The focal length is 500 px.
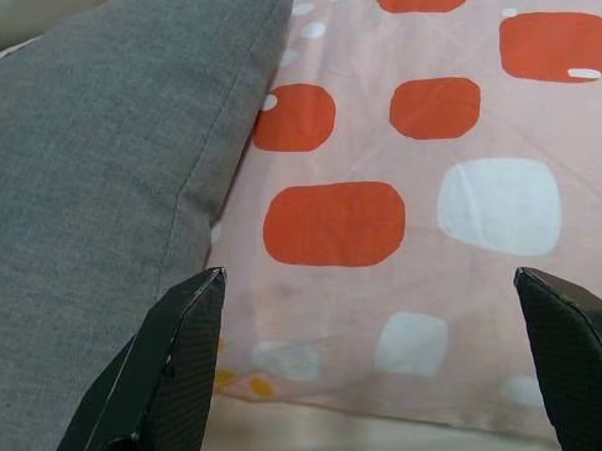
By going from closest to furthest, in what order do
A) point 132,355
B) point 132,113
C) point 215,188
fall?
point 132,355, point 132,113, point 215,188

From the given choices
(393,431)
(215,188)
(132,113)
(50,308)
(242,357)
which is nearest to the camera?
(50,308)

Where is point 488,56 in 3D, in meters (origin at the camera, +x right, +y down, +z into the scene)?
(0.104, -0.093, 0.270)

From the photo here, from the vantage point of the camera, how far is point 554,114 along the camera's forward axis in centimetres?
24.5

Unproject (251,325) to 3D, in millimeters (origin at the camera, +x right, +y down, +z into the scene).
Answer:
(-27, 56, 283)

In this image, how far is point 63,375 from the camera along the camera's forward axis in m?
0.207

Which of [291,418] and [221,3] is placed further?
[291,418]

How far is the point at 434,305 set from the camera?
0.251m

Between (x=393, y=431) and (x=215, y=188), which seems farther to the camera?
(x=393, y=431)

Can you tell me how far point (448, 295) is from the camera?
0.815 ft

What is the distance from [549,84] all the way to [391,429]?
0.234 metres

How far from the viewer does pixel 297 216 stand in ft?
0.910

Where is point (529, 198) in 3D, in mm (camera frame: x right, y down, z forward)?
(111, -13, 237)

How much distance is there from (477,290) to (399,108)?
0.107 m

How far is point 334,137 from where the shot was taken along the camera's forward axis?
0.282 meters

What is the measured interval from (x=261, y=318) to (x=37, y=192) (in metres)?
0.127

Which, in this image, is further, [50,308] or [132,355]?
[50,308]

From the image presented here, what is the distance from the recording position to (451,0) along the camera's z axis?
298mm

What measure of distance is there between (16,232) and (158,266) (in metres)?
0.059

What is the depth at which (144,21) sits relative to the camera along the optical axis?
0.826 ft

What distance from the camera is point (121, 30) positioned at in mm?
252

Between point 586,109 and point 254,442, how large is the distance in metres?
0.289

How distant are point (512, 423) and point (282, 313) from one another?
0.144 m
